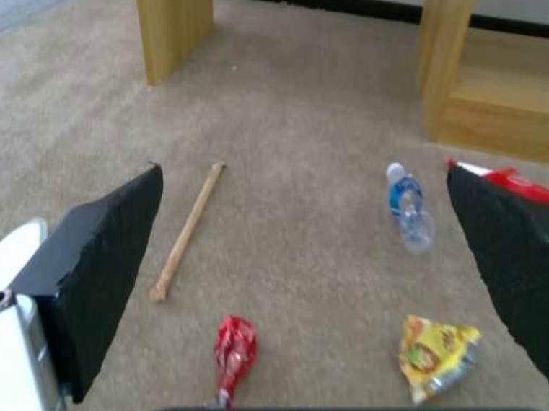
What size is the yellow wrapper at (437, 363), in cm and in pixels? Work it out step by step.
Physical size ≈ 7.9 cm
Endpoints: (399, 356), (467, 370)
Apparent size = sqrt((467 - 399)^2 + (370 - 356)^2) = 69 px
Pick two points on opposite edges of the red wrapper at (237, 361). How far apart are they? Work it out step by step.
Physical size ≈ 4.5 cm
Endpoints: (216, 361), (254, 361)
Apparent size = 254 - 216 = 38 px
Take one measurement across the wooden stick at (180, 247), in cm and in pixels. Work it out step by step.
Physical size ≈ 25.2 cm
Endpoints: (154, 301), (223, 163)
Apparent size = sqrt((223 - 154)^2 + (301 - 163)^2) = 154 px
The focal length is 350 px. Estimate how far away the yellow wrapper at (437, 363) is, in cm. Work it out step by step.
Depth = focal length * physical size / apparent size = 350 * 7.9 / 69 = 40.1 cm
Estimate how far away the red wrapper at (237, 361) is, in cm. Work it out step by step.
Depth = focal length * physical size / apparent size = 350 * 4.5 / 38 = 41.4 cm
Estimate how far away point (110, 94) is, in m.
0.834
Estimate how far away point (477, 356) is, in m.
0.443
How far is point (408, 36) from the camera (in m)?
1.174
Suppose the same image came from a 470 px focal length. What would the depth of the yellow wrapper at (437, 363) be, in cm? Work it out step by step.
Depth = focal length * physical size / apparent size = 470 * 7.9 / 69 = 53.8 cm
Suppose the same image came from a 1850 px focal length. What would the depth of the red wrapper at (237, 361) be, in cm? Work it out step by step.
Depth = focal length * physical size / apparent size = 1850 * 4.5 / 38 = 219.1 cm
